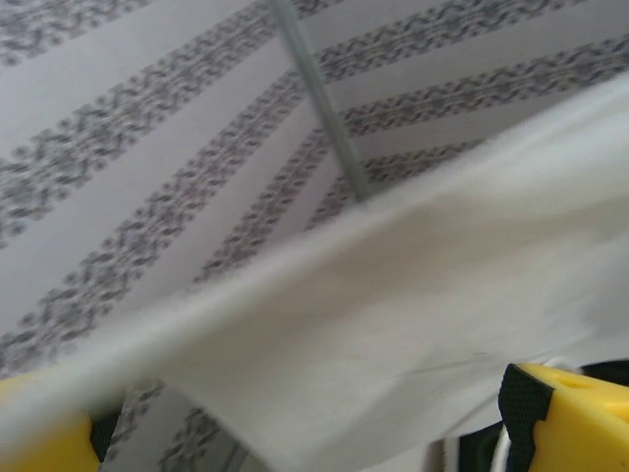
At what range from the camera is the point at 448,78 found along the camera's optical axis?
2.362ft

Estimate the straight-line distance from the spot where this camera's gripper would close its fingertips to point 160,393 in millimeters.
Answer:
515

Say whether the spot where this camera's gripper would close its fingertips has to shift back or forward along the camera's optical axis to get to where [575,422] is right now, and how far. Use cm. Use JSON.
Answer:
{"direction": "back", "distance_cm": 2.4}

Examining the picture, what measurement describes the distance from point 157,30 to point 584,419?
2.116ft

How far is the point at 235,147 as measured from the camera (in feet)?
2.187

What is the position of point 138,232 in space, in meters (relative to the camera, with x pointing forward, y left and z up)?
(0.518, 0.228, 0.009)

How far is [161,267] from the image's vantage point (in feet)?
1.784

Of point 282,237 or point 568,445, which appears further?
point 282,237

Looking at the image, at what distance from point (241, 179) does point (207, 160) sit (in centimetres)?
7.5

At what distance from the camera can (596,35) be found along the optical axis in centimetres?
58.6

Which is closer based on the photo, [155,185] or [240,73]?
[155,185]

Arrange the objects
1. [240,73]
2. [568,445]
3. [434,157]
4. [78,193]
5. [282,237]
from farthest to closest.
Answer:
[434,157], [282,237], [240,73], [78,193], [568,445]

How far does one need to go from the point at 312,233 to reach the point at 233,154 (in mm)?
258

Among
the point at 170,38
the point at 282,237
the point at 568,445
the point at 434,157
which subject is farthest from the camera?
the point at 434,157

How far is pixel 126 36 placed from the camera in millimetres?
515

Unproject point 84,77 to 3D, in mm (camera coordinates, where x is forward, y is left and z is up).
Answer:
(469, 275, 199)

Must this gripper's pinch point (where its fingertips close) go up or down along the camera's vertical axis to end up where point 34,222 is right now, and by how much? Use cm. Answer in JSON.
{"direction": "up", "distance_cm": 5.2}

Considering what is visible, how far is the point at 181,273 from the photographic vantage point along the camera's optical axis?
1.866ft

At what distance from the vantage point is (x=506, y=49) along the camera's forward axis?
2.124ft

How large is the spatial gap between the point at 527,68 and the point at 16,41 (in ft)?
2.412

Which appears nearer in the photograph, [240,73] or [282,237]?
[240,73]

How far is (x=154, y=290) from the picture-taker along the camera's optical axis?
53.3 cm

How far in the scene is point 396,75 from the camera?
0.756m

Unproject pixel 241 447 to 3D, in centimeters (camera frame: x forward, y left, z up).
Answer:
(61.4, 10.7, -33.4)

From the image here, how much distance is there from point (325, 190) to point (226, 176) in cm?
29.8

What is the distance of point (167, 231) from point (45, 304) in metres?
0.177

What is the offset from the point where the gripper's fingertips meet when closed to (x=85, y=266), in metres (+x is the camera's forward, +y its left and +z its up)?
(0.367, 0.269, 0.001)
